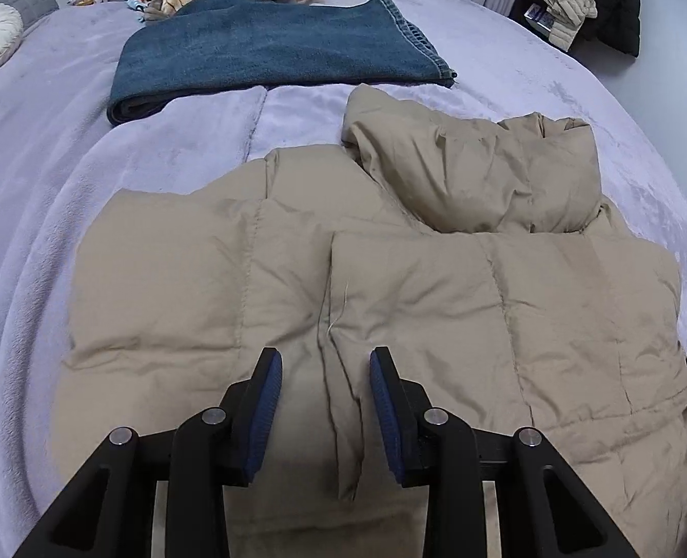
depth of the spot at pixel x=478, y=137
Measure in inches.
8.8
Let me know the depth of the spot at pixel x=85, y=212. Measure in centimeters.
18.0
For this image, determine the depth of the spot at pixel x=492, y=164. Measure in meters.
0.204
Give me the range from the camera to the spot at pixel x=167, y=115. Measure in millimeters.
239
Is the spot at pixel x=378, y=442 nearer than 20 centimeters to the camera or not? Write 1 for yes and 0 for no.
1
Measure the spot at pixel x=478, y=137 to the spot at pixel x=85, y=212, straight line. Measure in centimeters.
31.7
